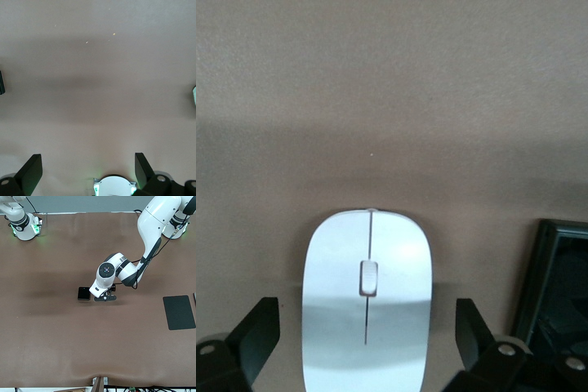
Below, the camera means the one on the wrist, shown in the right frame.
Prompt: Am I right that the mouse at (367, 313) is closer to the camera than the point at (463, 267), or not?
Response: Yes

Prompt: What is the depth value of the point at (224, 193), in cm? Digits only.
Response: 14.0

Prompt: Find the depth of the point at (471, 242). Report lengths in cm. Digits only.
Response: 15.2

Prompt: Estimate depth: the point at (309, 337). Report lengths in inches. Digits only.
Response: 5.3

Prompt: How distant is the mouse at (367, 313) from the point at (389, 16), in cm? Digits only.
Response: 12.2

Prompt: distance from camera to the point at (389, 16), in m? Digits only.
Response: 0.128

